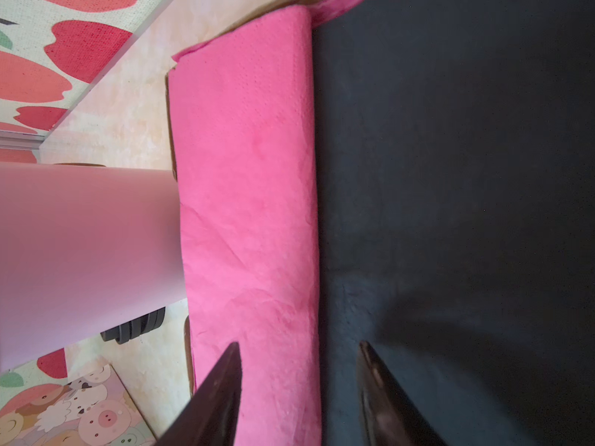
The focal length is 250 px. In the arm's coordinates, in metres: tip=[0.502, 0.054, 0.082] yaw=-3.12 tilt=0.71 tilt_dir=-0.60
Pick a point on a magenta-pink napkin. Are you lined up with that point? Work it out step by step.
Magenta-pink napkin: pixel (245, 193)
Spot straight below the gripper: (321, 335)
Gap right in the image ~ -0.040 m
Gap up in the image ~ 0.059 m
Image right, in the arm's axes = (cos(yaw), sin(yaw)) = (cos(-3.12), sin(-3.12)) = (-1.000, -0.022)
Image up, in the arm's axes = (-sin(yaw), cos(yaw)) = (0.022, -1.000)
Move = gap right * image right + gap up * image up = -0.040 * (-1.000, -0.022) + 0.059 * (0.022, -1.000) = (0.041, -0.058) m
New position = tip + move = (0.502, 0.054) + (0.041, -0.058) = (0.543, -0.004) m
Length of the move = sqrt(0.041**2 + (-0.058)**2) = 0.071 m
Lined up (within 0.02 m)? 0.071 >= 0.02, so no
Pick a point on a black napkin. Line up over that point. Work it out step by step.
Black napkin: pixel (477, 193)
Spot straight below the gripper: (321, 335)
Gap right in the image ~ 0.053 m
Gap up in the image ~ 0.059 m
Image right, in the arm's axes = (cos(yaw), sin(yaw)) = (cos(-3.12), sin(-3.12)) = (-1.000, -0.022)
Image up, in the arm's axes = (-sin(yaw), cos(yaw)) = (0.022, -1.000)
Move = gap right * image right + gap up * image up = 0.053 * (-1.000, -0.022) + 0.059 * (0.022, -1.000) = (-0.052, -0.060) m
New position = tip + move = (0.502, 0.054) + (-0.052, -0.060) = (0.450, -0.006) m
Length of the move = sqrt((-0.052)**2 + (-0.060)**2) = 0.079 m
Lined up before the move (within 0.02 m)? 0.079 >= 0.02, so no
